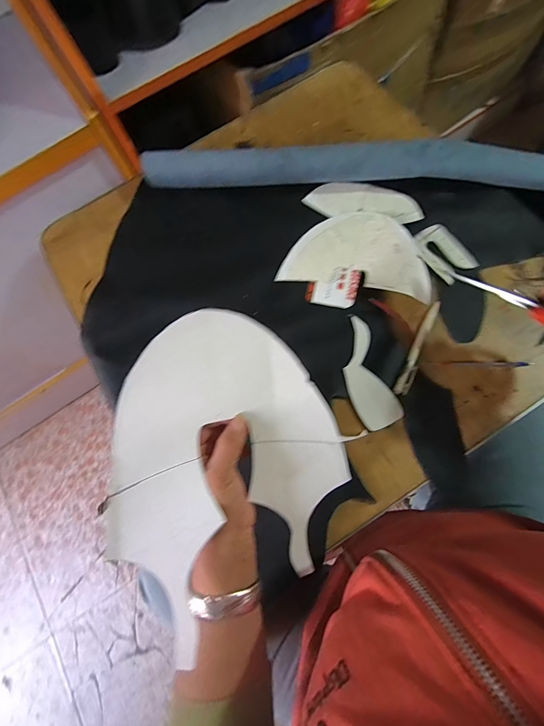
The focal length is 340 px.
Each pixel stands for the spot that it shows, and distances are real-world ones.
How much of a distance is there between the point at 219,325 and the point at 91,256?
0.34 meters

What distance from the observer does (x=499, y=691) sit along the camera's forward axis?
0.572ft

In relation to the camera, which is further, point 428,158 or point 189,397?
point 428,158

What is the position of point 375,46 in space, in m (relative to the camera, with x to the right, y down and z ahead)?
(0.181, -0.556, 0.598)

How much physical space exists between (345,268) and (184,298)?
228 millimetres

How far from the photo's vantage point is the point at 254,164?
1.562ft

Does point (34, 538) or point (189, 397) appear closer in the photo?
point (189, 397)

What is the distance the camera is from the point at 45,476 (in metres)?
1.00

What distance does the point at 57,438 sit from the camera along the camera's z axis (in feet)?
3.36

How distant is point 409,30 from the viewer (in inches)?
25.04

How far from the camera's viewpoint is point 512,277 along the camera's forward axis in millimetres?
440

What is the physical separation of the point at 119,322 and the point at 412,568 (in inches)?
17.32

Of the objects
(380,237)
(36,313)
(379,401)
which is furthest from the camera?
(36,313)

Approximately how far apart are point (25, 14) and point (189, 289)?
396 mm

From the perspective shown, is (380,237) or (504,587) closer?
(504,587)

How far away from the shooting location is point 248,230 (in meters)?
0.50

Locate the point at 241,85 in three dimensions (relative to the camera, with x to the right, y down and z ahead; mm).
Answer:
(-49, -452, 555)

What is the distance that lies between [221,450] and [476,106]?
1.31 metres

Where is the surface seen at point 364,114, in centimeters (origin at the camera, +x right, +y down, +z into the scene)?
(14.3, -38.7, 53.0)

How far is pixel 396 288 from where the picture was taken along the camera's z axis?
0.42 meters

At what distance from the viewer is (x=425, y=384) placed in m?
0.41

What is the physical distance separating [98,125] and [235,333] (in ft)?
1.44

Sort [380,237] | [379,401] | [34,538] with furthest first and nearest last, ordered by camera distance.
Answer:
[34,538] → [380,237] → [379,401]
